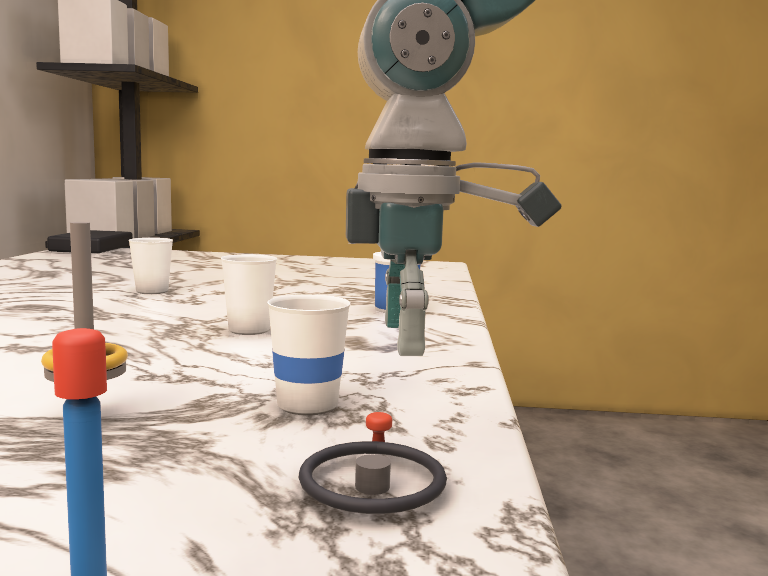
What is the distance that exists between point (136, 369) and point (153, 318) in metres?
0.273

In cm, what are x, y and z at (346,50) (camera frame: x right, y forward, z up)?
(-15.4, 284.9, 97.7)

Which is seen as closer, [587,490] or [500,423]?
[500,423]

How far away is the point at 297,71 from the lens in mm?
2878

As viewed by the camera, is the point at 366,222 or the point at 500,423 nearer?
the point at 366,222

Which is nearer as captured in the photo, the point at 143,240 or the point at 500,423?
the point at 500,423

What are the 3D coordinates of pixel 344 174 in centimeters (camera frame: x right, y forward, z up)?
(-16.7, 293.4, 48.1)

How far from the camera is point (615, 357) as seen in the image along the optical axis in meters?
2.978

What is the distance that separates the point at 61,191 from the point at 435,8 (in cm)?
267.9

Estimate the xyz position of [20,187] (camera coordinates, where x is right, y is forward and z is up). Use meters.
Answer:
(-1.299, 2.475, 0.359)

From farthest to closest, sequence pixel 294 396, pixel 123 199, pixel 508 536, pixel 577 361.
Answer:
pixel 577 361 > pixel 123 199 > pixel 294 396 > pixel 508 536

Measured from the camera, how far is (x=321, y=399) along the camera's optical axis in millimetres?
660

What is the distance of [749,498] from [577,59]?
68.48 inches

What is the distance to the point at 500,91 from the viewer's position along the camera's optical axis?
2.831 meters

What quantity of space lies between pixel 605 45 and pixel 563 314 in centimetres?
110.7

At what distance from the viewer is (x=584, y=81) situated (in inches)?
110.27

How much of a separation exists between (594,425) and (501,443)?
2406 mm

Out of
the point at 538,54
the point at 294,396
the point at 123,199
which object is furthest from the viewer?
the point at 538,54

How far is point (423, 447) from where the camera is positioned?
1.953ft

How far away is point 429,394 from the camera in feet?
2.418

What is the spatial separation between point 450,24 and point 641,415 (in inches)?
112.99

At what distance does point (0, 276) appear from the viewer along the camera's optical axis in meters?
1.375

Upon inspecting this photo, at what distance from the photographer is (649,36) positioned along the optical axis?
275.5 cm
